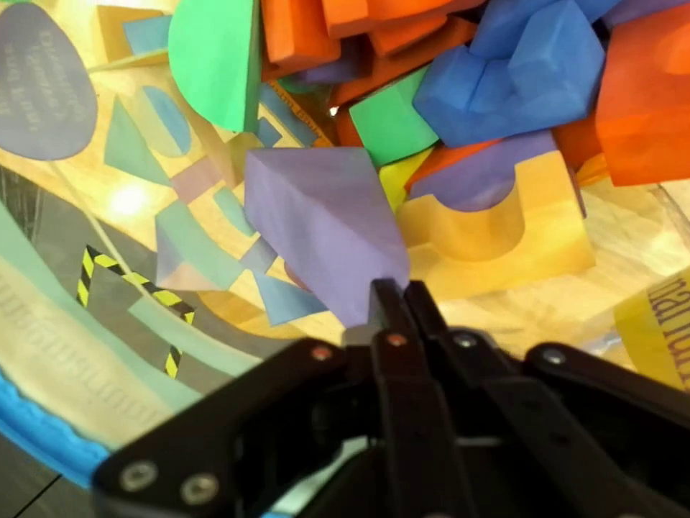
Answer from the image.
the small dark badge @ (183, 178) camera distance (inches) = small dark badge not visible
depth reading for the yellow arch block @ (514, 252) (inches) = 9.1
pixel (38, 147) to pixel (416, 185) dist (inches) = 6.7
